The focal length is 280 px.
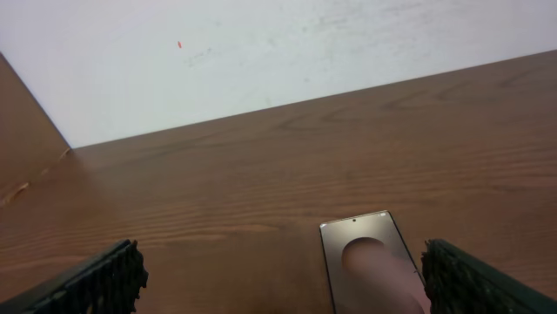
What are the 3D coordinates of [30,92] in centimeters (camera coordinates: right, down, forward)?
(-52.9, -13.5, 58.9)

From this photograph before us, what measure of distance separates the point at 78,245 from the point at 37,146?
352 mm

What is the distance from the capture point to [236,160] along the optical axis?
46.6cm

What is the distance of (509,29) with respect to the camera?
540 millimetres

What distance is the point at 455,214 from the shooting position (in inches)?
11.33

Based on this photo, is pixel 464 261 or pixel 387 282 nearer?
pixel 464 261

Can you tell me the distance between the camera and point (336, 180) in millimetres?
372

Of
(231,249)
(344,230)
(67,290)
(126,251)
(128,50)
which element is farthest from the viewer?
(128,50)

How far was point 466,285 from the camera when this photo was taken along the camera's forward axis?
7.2cm

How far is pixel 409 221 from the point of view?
0.292m

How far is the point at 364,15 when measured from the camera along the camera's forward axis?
52.2 centimetres

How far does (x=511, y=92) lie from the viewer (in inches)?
18.27

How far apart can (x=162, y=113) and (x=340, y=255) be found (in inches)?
20.00

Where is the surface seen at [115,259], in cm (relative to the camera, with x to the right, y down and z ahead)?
(-4.9, 3.0, 8.3)

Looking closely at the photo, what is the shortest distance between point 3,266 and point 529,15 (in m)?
0.940

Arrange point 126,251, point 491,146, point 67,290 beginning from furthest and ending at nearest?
point 491,146
point 126,251
point 67,290

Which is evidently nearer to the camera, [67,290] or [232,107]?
[67,290]

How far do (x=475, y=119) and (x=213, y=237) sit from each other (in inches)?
16.18

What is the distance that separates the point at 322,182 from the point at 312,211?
0.052 metres

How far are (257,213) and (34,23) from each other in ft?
1.856

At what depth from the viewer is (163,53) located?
0.554 m

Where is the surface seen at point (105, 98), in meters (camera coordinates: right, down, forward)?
(-0.376, -0.126, 0.601)

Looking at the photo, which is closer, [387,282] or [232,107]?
[387,282]
